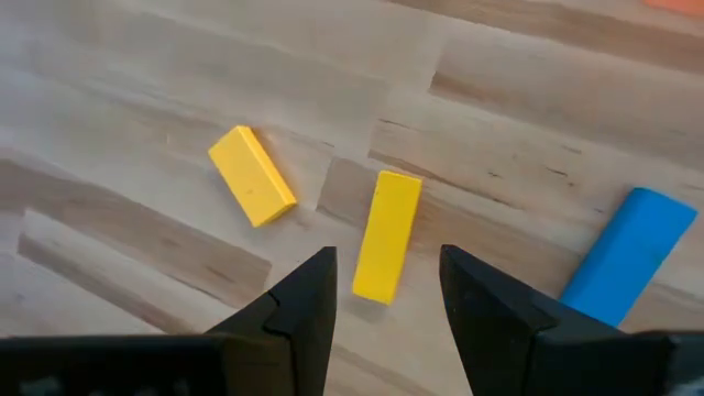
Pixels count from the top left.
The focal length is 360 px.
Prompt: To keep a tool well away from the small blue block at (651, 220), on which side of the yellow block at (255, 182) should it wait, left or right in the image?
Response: left

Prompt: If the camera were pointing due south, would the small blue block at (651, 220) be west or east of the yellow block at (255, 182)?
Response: west

